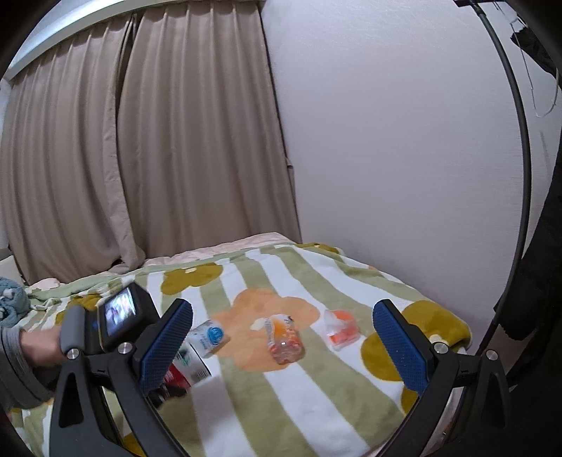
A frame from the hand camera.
[request] Along the viewing direction, how far away is pixel (380, 256)? (Unit: meters) No need to be exact.
[reply] Roughly 0.73 m
[request] Along the viewing direction, how far away is pixel (332, 85)? (Unit: meters) No need to be exact.
[reply] Roughly 0.71 m
[request] Along the viewing direction, how far away is pixel (275, 70)? (Unit: meters) No need to be exact.
[reply] Roughly 1.06 m
[request] Along the viewing direction, how far away is pixel (361, 415)? (Unit: meters) No need to be exact.
[reply] Roughly 0.21 m
[request] Along the viewing direction, how far away is pixel (312, 63)? (Unit: meters) No need to be exact.
[reply] Roughly 0.76 m
[request] Along the viewing direction, how far away is pixel (242, 372)? (Unit: meters) No need to be exact.
[reply] Roughly 0.32 m
[request] How far does the camera sit from pixel (351, 369)? (Unit: meters) No need to be exact.
[reply] Roughly 0.29 m
